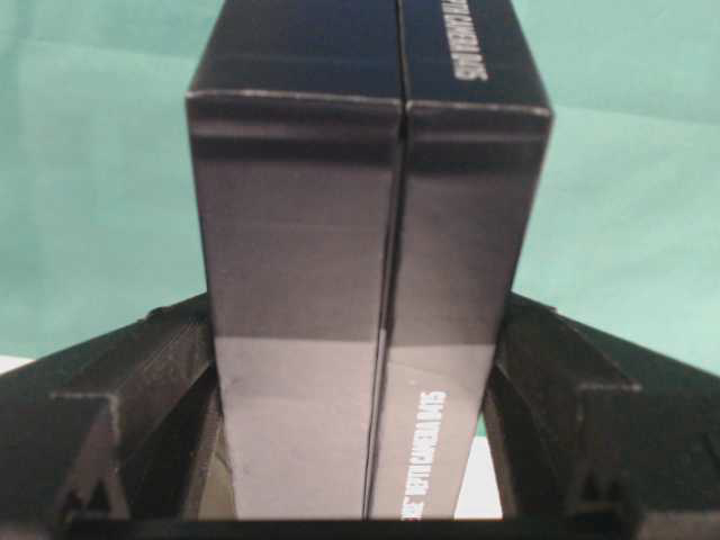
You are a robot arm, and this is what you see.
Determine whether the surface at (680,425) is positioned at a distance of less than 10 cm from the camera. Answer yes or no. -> Yes.
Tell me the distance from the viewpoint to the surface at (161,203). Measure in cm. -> Close to 45.8 cm.
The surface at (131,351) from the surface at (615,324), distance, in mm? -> They're about 415 mm apart.
